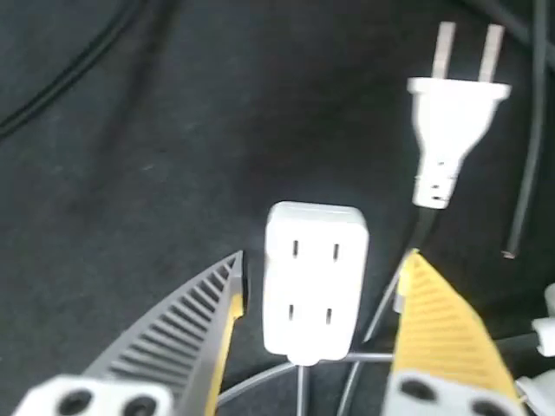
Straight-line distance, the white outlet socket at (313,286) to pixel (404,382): 49 mm.
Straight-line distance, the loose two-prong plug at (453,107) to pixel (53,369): 177 mm.
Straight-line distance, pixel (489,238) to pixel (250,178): 82 mm.
